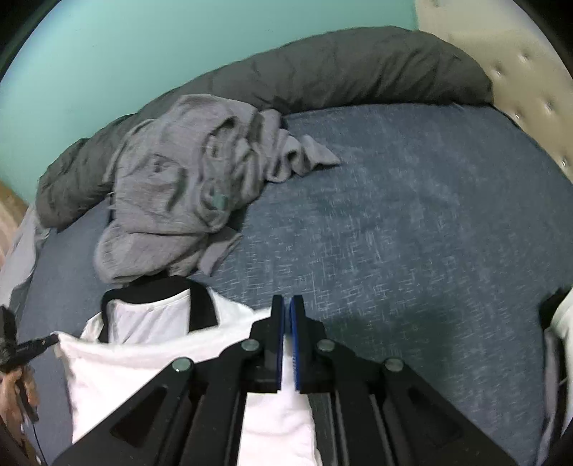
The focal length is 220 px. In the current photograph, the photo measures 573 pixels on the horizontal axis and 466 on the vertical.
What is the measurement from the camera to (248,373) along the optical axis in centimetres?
6.8

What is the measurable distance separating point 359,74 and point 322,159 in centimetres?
26.7

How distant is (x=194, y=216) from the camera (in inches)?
10.77

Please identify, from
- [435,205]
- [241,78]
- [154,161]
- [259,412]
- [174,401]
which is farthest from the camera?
[241,78]

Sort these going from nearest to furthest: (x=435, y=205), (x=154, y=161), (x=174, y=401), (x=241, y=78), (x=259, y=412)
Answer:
(x=174, y=401), (x=259, y=412), (x=435, y=205), (x=154, y=161), (x=241, y=78)

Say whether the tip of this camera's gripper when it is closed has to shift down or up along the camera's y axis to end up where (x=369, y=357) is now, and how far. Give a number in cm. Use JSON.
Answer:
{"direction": "down", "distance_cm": 7.3}

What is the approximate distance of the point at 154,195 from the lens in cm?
27.5

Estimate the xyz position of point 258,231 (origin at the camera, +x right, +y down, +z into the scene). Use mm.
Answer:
(-36, -19, 303)

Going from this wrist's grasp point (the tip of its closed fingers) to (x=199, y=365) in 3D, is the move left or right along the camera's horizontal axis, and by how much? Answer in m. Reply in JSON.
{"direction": "left", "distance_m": 0.032}

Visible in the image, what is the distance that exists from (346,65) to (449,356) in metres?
0.55

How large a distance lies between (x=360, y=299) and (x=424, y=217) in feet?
0.48

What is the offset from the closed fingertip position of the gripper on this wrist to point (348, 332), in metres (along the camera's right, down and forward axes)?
(0.063, 0.052, 0.072)

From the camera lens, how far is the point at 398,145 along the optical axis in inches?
13.20

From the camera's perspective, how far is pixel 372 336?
0.633 ft

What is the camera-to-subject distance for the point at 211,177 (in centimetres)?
29.4

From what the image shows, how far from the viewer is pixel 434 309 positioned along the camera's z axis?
7.38 inches

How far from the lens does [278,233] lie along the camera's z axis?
0.962ft

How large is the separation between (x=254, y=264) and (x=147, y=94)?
2.791ft

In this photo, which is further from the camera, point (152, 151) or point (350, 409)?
point (152, 151)

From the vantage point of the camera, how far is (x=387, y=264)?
9.08 inches

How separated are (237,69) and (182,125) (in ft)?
0.81

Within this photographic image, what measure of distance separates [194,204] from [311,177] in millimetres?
185

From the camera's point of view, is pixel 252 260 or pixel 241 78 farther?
pixel 241 78

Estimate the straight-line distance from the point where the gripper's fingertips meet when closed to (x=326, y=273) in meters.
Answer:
0.12

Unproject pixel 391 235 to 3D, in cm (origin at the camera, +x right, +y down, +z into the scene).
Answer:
(13.3, -1.1, 24.9)

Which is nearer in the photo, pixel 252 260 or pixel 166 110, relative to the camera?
pixel 252 260

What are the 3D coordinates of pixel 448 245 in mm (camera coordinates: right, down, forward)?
(205, 0, 220)
